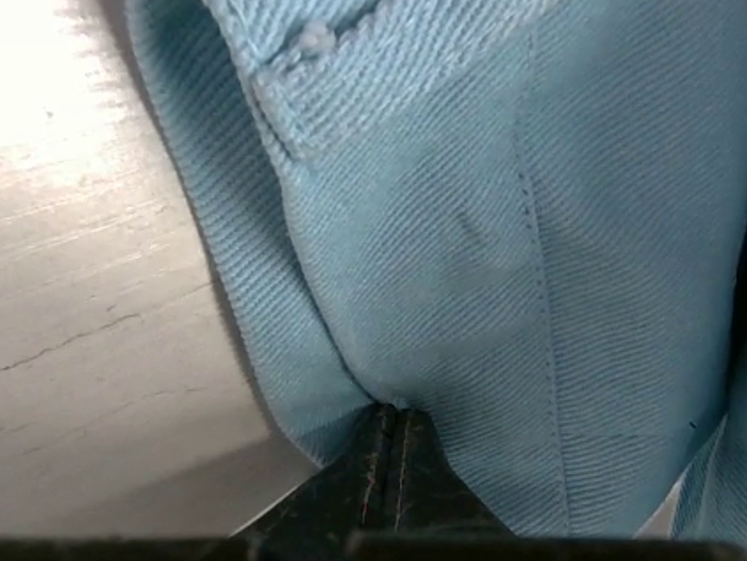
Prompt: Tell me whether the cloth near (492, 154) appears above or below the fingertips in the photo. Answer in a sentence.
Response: The cloth near (492, 154) appears above the fingertips in the photo.

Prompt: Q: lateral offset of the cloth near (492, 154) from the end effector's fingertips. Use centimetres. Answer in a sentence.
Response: The left-right offset of the cloth near (492, 154) with respect to the end effector is 1.5 centimetres right.

